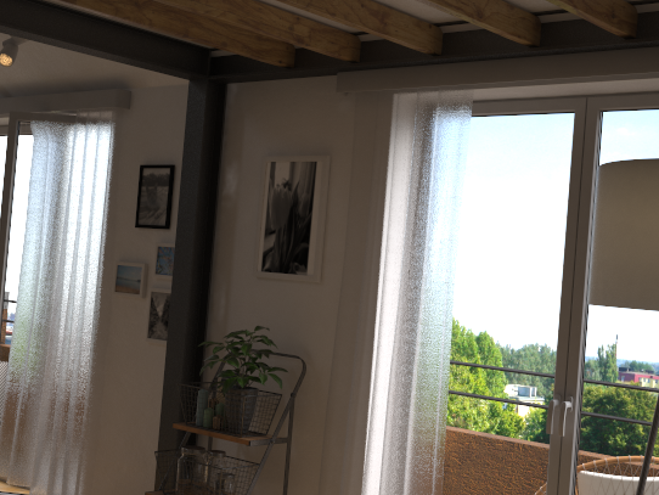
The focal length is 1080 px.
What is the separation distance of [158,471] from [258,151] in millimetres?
1564

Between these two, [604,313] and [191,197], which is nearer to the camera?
[604,313]

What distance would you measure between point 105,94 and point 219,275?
4.30 feet

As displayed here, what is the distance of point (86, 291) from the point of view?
5891mm

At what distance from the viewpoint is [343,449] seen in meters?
4.67

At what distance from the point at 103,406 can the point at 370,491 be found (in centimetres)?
192

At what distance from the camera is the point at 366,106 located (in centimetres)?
471

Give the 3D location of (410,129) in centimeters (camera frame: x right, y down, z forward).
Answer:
(34, -50, 456)

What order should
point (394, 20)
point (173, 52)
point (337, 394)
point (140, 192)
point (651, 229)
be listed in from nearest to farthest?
1. point (651, 229)
2. point (394, 20)
3. point (337, 394)
4. point (173, 52)
5. point (140, 192)

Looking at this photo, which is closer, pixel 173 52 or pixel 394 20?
pixel 394 20

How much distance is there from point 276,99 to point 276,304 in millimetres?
977

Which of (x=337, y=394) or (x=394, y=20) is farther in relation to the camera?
(x=337, y=394)

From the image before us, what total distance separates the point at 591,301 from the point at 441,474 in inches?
92.1

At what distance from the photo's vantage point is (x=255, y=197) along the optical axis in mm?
5170

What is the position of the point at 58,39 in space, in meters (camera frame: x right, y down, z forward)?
(-1.14, -0.88, 4.56)

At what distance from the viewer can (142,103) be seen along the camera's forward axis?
578 centimetres

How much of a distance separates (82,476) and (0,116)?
2.34m

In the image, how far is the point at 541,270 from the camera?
439 cm

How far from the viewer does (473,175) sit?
4.64 metres

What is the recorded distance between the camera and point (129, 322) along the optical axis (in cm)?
572

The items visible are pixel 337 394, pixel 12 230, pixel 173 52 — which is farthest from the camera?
pixel 12 230

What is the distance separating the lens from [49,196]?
6.10 m

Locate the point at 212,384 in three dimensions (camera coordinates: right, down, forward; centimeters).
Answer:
(-52, 61, 477)
